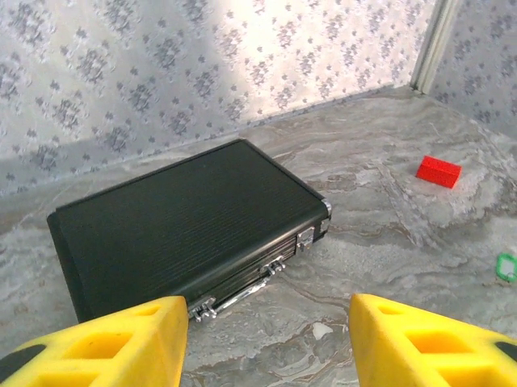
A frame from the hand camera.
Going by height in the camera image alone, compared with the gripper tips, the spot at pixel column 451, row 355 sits lower.
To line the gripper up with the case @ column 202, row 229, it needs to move 2.9 in to the left.
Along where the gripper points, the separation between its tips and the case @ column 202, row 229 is 9.5 in.
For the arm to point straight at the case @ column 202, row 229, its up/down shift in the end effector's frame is 4.8 in down.
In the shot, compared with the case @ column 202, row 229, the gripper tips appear lower.
